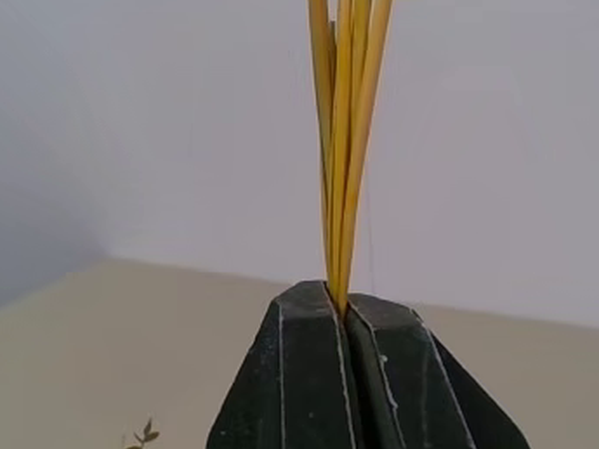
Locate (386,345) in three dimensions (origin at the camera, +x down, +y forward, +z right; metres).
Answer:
(0.013, 0.074, 0.009)

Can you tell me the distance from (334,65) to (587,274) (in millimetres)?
561

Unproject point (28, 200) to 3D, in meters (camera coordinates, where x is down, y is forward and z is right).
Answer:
(-0.033, 0.932, -0.374)

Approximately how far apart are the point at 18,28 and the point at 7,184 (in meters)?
0.22

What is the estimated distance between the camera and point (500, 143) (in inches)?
23.44

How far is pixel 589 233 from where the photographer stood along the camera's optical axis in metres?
0.58

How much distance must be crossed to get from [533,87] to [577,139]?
0.181ft

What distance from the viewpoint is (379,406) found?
0.07 meters

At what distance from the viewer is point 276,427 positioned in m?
0.07

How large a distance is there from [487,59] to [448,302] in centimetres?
22.7

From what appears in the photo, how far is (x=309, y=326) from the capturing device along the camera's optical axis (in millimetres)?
78

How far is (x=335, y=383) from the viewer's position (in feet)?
0.23

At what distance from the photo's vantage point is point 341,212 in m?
0.09

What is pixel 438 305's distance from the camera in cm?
66.8

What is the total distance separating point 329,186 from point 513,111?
53.5cm

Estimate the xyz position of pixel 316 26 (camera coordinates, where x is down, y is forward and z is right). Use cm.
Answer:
(-2.5, 8.7, 0.2)

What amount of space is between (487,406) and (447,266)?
0.59 meters

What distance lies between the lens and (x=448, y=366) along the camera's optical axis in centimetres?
7.3
